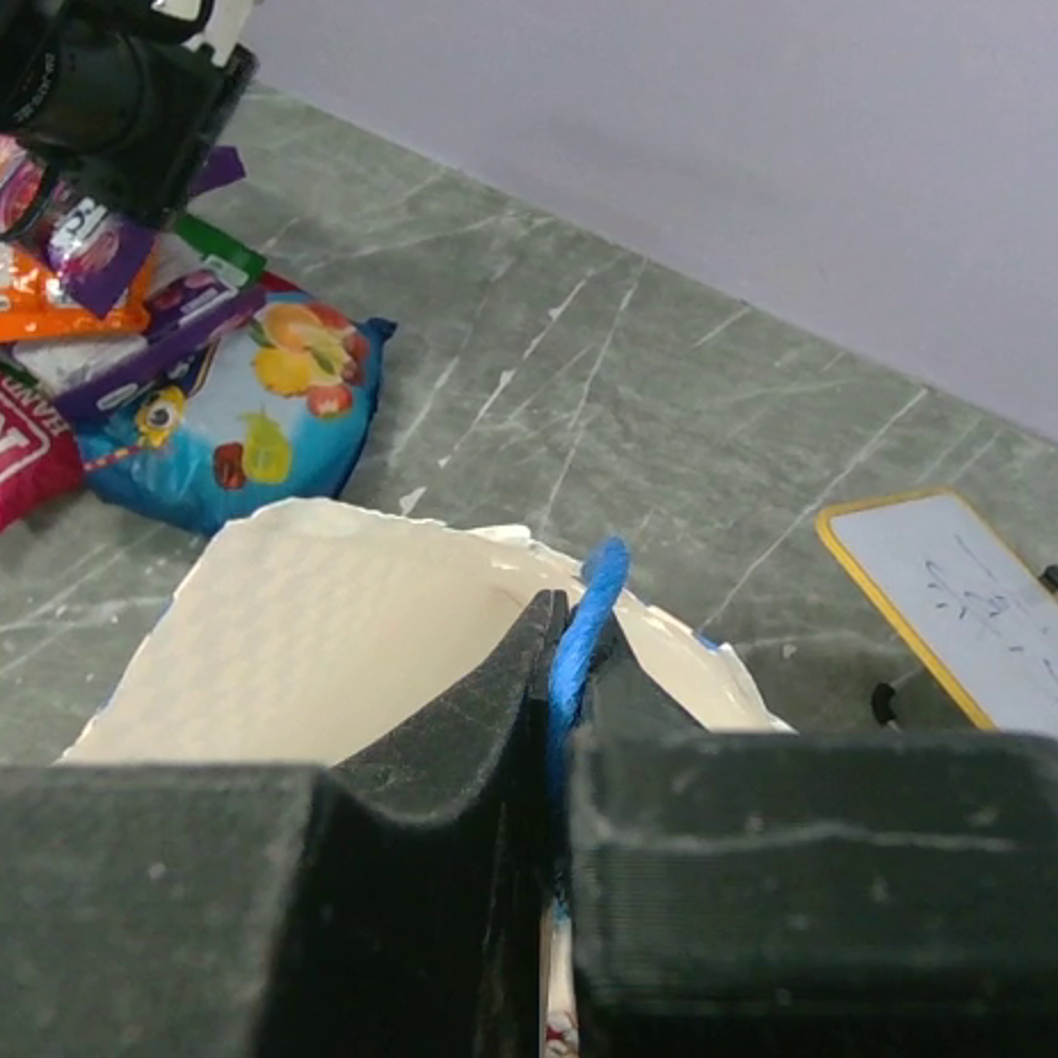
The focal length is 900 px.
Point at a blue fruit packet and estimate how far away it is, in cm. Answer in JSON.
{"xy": [257, 423], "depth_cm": 54.9}
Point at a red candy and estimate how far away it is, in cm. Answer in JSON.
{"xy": [3, 446], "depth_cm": 53.3}
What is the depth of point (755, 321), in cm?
70.3
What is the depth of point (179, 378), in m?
0.547
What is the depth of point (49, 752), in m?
0.489
